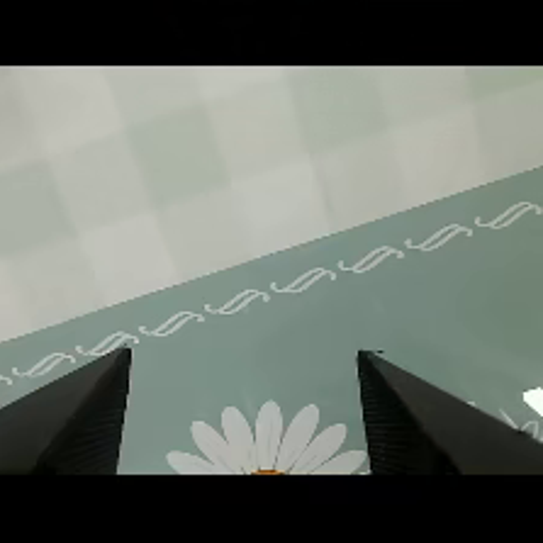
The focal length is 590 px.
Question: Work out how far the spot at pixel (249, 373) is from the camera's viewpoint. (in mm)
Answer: Around 300mm.

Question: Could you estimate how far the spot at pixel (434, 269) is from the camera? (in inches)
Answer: Around 11.5in.

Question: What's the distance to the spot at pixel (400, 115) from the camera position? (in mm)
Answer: Around 272mm.

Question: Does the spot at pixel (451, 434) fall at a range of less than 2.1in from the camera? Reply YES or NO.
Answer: NO.

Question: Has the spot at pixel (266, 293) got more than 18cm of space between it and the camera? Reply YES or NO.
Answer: YES.

